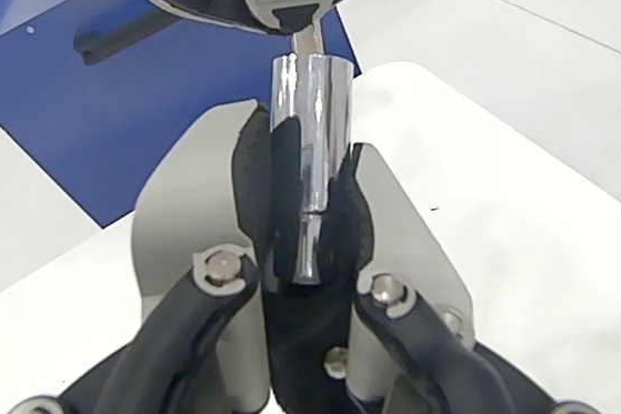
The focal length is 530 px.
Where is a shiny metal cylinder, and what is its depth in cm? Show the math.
Pixel: (308, 88)
Edge pixels: (301, 283), (313, 53)
Apparent span = √((313 − 301)² + (283 − 53)²) = 230 px
Actual span ≈ 5.0 cm
Distance = focal length × actual span / apparent span = 530 × 5.0 / 230 = 11.5 cm
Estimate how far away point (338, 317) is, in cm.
10.7
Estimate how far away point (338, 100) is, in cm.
11.8
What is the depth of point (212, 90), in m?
0.63
